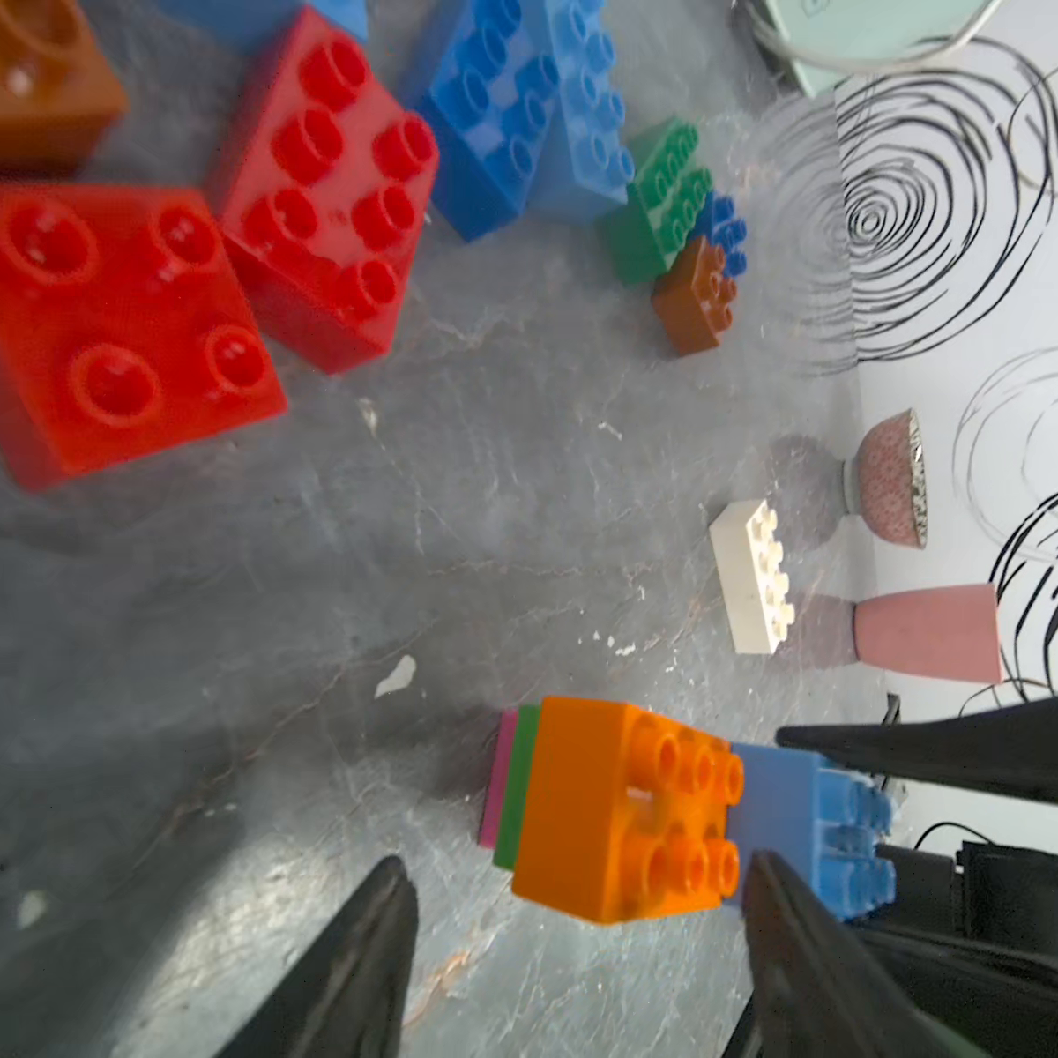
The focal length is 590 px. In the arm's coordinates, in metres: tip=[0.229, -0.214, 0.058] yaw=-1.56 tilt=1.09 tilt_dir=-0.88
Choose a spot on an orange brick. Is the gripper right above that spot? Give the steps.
Orange brick: at (626, 853)
Going straight down, the gripper lands at: (575, 870)
Offset right in the picture: about 0.006 m
Offset up in the picture: about 0.002 m
Picture right, in the arm's axes = (cos(yaw), sin(yaw)) = (cos(-1.56), sin(-1.56)) = (0.011, -1.000)
Picture up, in the arm's axes = (-sin(yaw), cos(yaw)) = (1.000, 0.011)
Move = offset right * picture right + offset up * picture up = 0.006 * (0.011, -1.000) + 0.002 * (1.000, 0.011) = (0.002, -0.006) m
Goal = tip + move = (0.229, -0.214) + (0.002, -0.006) = (0.231, -0.220) m
Length of the move = sqrt(0.002^2 + (-0.006)^2) = 0.006 m
Lined up (within 0.02 m)? 0.006 < 0.02, so yes
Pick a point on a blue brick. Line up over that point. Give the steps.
Blue brick: at (480, 85)
Going straight down, the gripper lands at: (575, 870)
Offset right in the picture: about 0.006 m (measured in the arm's xy plane; from this camera angle, the point appears left of the landing spot)
Offset up in the picture: about 0.150 m
Picture right, in the arm's axes = (cos(yaw), sin(yaw)) = (cos(-1.56), sin(-1.56)) = (0.011, -1.000)
Picture up, in the arm's axes = (-sin(yaw), cos(yaw)) = (1.000, 0.011)
Move = offset right * picture right + offset up * picture up = 0.006 * (0.011, -1.000) + 0.150 * (1.000, 0.011) = (0.150, -0.004) m
Goal = tip + move = (0.229, -0.214) + (0.150, -0.004) = (0.379, -0.218) m
Length of the move = sqrt(0.150^2 + (-0.004)^2) = 0.150 m
Lined up before moving (within 0.02 m)? 0.150 >= 0.02, so no
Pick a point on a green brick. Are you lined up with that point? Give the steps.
Green brick: at (644, 229)
Going straight down, the gripper lands at: (575, 870)
Offset right in the picture: about 0.094 m
Offset up in the picture: about 0.166 m
Picture right, in the arm's axes = (cos(yaw), sin(yaw)) = (cos(-1.56), sin(-1.56)) = (0.011, -1.000)
Picture up, in the arm's axes = (-sin(yaw), cos(yaw)) = (1.000, 0.011)
Move = offset right * picture right + offset up * picture up = 0.094 * (0.011, -1.000) + 0.166 * (1.000, 0.011) = (0.167, -0.092) m
Goal = tip + move = (0.229, -0.214) + (0.167, -0.092) = (0.396, -0.306) m
Length of the move = sqrt(0.167^2 + (-0.092)^2) = 0.191 m
Lined up (within 0.02 m)? 0.191 >= 0.02, so no
